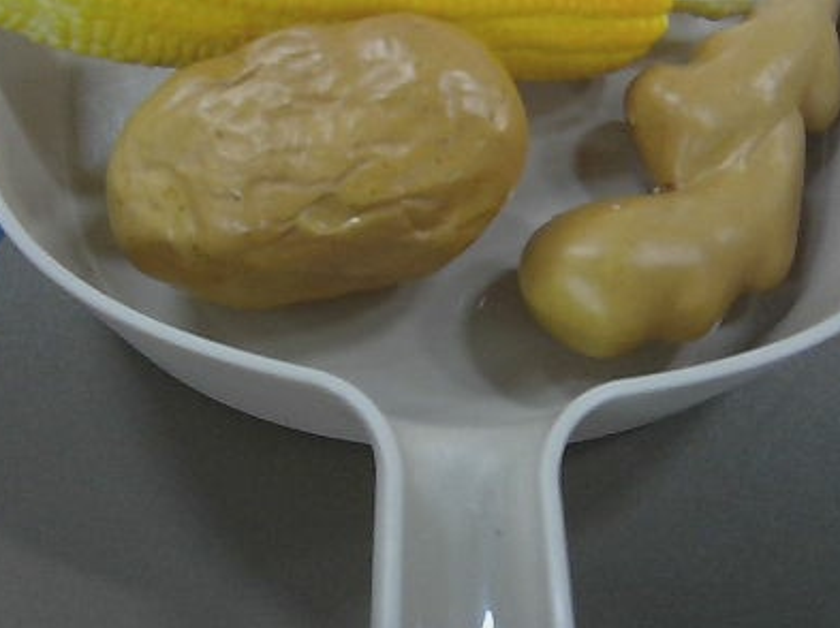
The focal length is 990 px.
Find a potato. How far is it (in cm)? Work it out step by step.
Position in the image: (330, 161)
Endpoints: (108, 196), (526, 127)
Span in pixels = √((526 - 108)² + (196 - 127)²) = 424 px
True span ≈ 8.6 cm
Distance = focal length · true span / span in pixels = 990 · 8.6 / 424 = 20.1 cm
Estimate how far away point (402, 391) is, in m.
0.231
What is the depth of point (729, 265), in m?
0.217
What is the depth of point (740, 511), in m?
0.229
